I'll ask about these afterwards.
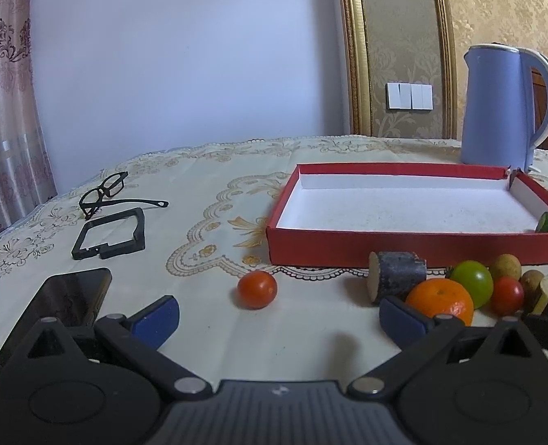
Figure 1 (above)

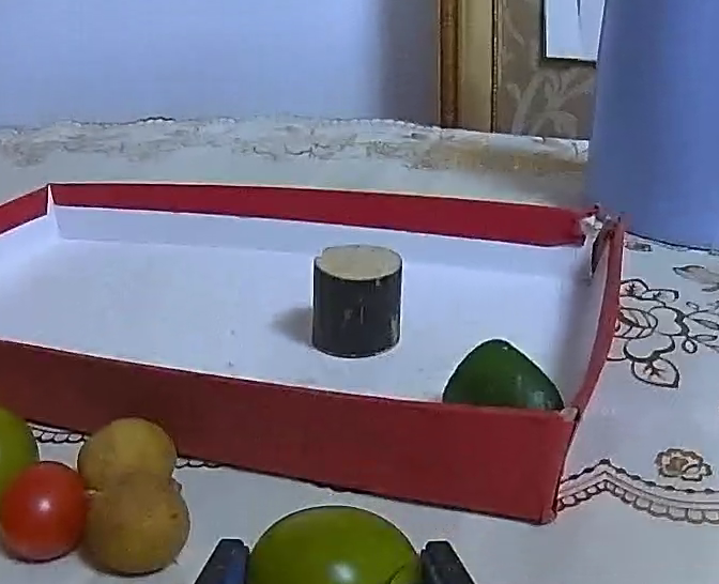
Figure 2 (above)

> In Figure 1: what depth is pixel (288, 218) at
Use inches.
12.5
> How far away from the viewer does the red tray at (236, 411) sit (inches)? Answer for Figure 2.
9.0
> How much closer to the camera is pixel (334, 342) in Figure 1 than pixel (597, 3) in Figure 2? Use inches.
29.5
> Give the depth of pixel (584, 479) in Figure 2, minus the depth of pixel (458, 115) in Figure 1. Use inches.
-27.4
